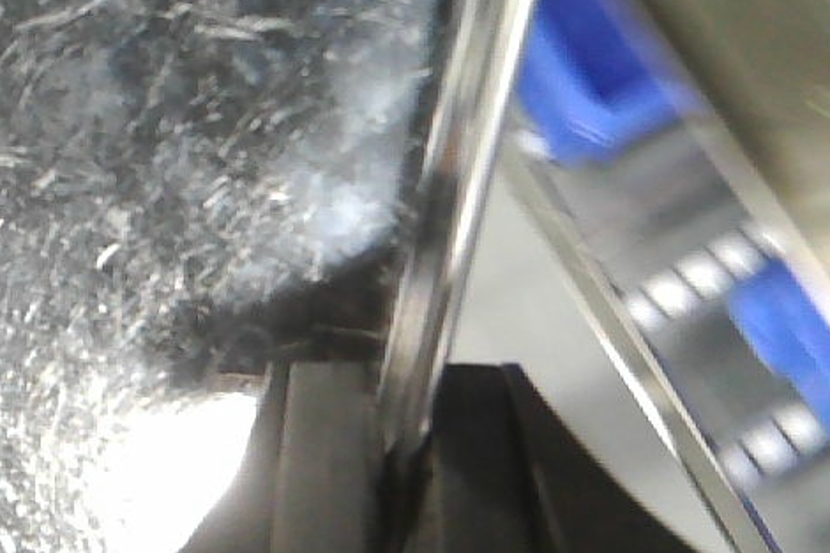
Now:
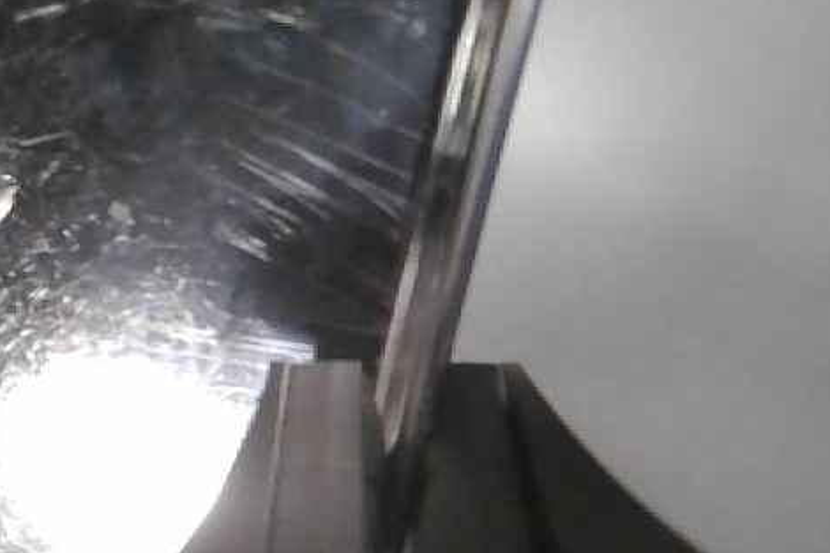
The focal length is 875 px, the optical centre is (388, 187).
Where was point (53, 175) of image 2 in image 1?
[51, 184]
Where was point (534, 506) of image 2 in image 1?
[531, 506]
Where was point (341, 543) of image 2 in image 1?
[341, 544]
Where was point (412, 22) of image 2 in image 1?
[407, 28]
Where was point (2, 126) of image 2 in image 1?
[0, 135]
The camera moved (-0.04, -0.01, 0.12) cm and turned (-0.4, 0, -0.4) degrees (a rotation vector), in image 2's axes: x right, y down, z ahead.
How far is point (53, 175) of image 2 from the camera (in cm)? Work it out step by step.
In image 1: (51, 184)
Lens distortion: small
Without the rotation = (51, 184) rotated by (0.4, 0, 0.4) degrees = (51, 176)
Shift in x = 51 − 53 = -2 px, too small to triangulate
Estimated depth ≈ 15.4 cm
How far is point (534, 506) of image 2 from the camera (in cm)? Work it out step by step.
In image 1: (531, 506)
Lens distortion: small
Without the rotation = (531, 506) rotated by (0.4, 0, 0.4) degrees = (528, 500)
Shift in x = 528 − 534 = -6 px, too small to triangulate
Estimated depth ≈ 8.3 cm
